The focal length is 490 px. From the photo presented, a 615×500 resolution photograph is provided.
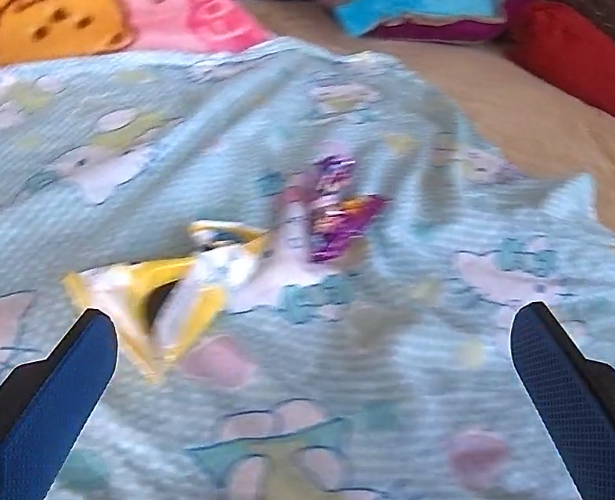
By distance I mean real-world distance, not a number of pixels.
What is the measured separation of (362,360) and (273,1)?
2.287ft

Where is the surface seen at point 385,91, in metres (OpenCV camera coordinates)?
(0.085, -0.171, 0.506)

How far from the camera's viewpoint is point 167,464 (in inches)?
7.24

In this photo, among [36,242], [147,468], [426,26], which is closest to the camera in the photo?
[147,468]

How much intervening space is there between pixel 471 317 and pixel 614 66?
69.0 cm

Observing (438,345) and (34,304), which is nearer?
(34,304)

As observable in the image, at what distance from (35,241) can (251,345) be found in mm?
134

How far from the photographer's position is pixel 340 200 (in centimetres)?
30.3

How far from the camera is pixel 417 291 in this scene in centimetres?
28.8

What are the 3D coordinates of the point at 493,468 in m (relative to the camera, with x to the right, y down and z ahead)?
(0.088, 0.108, 0.205)

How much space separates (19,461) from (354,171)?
31.6cm

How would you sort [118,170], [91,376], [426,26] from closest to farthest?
[91,376] < [118,170] < [426,26]

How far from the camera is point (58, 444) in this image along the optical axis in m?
0.08

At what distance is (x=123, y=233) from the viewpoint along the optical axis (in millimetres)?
262

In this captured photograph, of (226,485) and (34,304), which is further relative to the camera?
(34,304)

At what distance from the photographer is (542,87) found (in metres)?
0.72

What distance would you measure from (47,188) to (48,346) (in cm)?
10.8

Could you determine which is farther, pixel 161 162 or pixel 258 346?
pixel 161 162

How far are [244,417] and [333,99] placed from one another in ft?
1.09

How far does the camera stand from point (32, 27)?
35.9 cm

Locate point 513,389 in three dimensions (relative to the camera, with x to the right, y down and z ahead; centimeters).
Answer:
(11.2, 8.0, 24.3)

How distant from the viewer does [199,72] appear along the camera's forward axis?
1.400ft

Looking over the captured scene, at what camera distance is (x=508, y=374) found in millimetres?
252
